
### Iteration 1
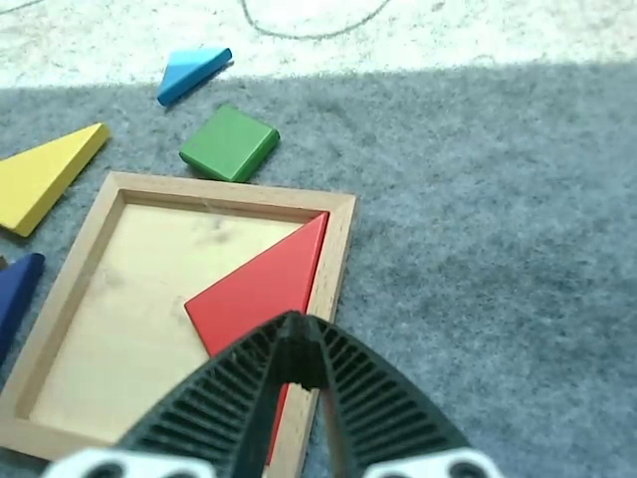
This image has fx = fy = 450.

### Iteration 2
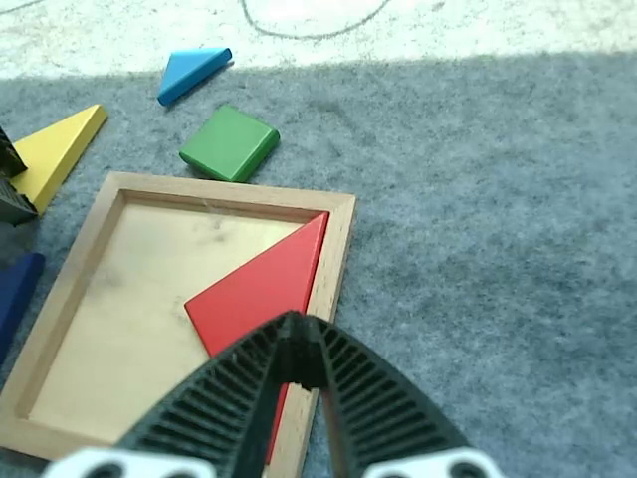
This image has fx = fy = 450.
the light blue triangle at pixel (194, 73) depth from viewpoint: 9.4 inches
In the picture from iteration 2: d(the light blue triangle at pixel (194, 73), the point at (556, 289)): 7.9 inches
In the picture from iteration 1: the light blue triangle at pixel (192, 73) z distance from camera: 9.4 inches
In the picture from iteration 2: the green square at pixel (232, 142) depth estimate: 8.3 inches
